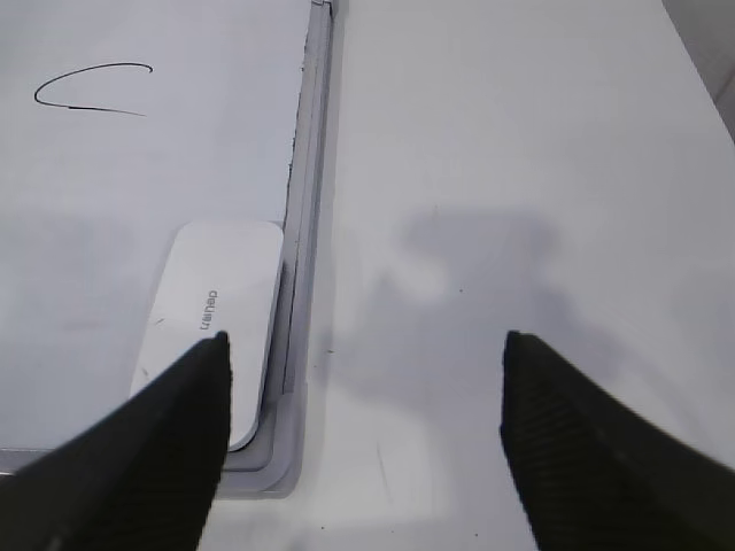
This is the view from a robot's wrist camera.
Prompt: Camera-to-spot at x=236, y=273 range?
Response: about 30.8 centimetres

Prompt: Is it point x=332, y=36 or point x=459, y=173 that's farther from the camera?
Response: point x=332, y=36

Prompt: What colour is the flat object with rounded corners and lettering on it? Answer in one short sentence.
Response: It is white.

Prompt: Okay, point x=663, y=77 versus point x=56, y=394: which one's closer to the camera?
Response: point x=56, y=394

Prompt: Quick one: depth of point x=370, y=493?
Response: about 28.8 centimetres

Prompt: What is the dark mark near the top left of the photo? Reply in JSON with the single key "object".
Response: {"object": "curved drawn line"}

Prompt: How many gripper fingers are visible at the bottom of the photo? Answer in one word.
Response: Two

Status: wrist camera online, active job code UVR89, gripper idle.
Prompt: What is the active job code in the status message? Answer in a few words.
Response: The code is UVR89

